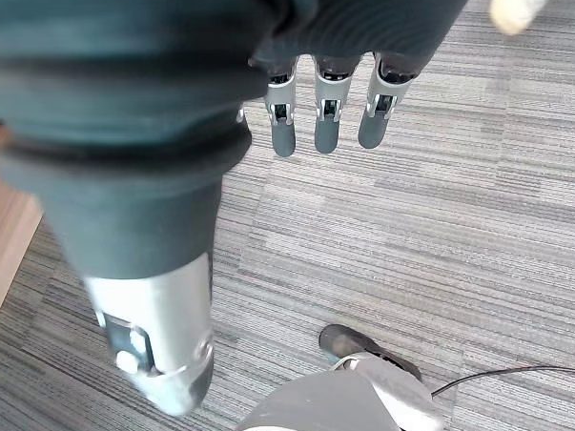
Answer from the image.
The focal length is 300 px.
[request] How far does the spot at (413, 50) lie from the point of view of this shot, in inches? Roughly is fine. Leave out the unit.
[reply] 4
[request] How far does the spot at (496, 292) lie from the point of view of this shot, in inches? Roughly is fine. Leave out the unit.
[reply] 20
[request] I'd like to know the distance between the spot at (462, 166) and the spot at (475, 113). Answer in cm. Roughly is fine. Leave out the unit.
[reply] 11
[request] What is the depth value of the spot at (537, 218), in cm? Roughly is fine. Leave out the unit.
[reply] 52
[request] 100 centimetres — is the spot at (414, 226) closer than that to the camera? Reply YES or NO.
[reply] YES
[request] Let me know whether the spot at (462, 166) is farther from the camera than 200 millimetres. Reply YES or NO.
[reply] YES
